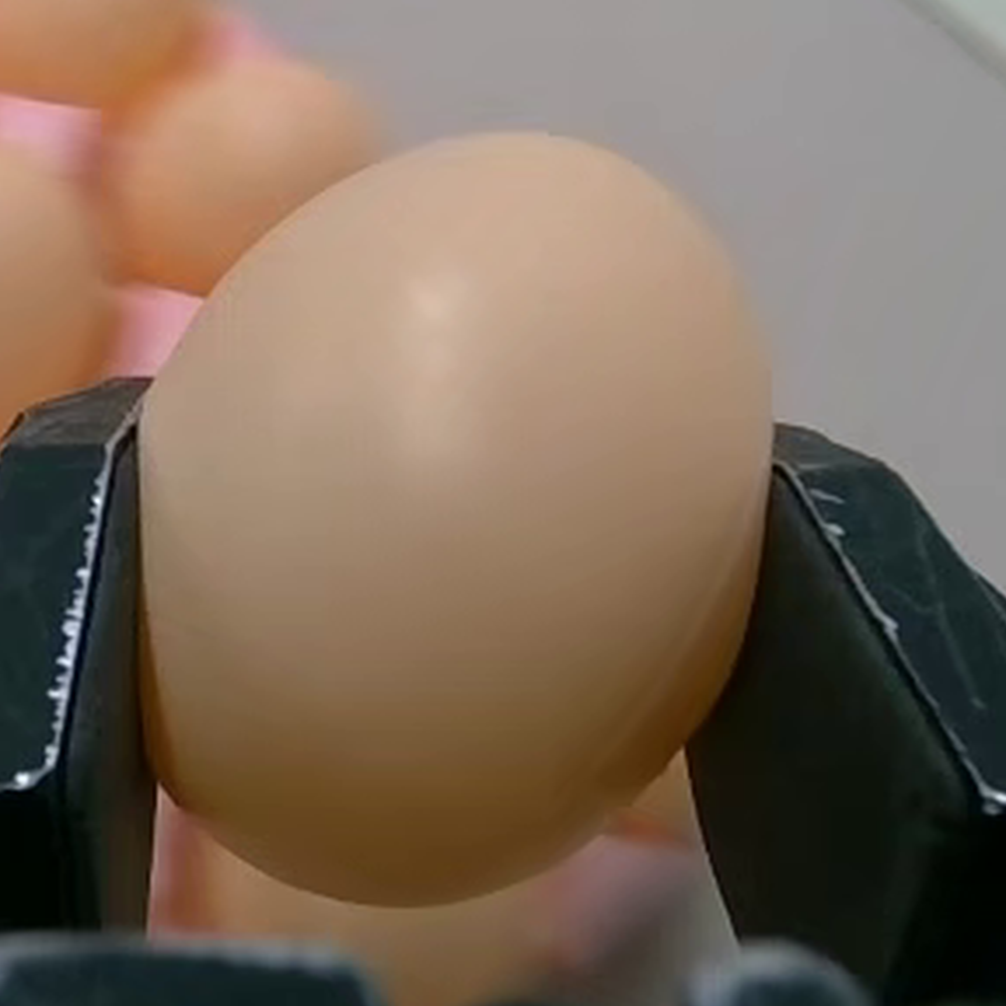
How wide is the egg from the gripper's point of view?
roughly 34 mm
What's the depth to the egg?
roughly 69 mm
